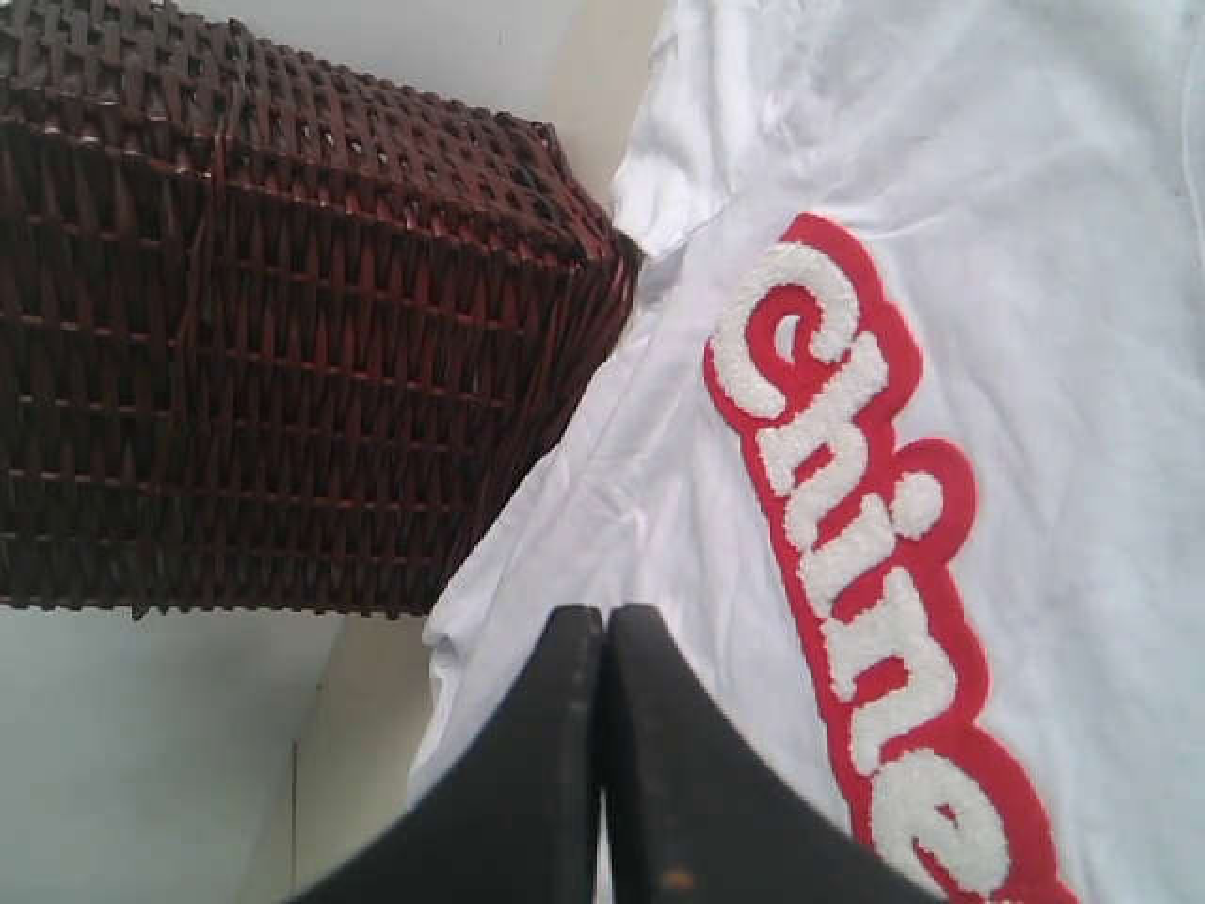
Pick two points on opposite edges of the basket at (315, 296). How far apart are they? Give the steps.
Real size ≈ 32.4 cm
Edge pixels: (318, 59), (318, 611)
Size in the image = 611 − 59 = 552 px
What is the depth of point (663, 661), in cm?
9.9
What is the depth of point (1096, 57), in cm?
24.7
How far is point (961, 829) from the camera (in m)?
0.246
